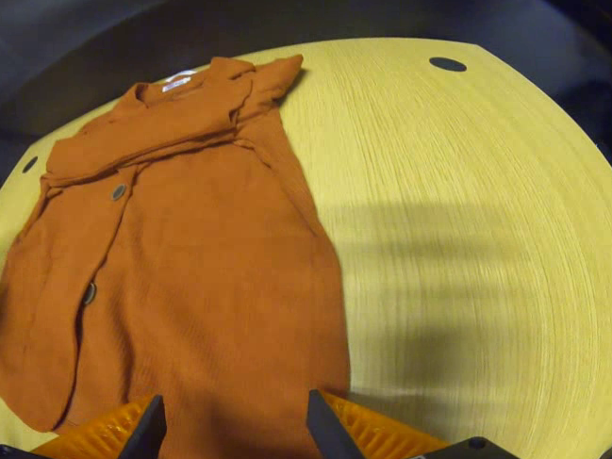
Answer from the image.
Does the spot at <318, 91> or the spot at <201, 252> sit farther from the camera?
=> the spot at <318, 91>
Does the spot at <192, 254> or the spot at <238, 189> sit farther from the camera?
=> the spot at <238, 189>
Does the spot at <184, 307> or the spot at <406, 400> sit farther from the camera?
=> the spot at <184, 307>
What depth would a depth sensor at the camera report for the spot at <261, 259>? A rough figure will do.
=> 8 inches
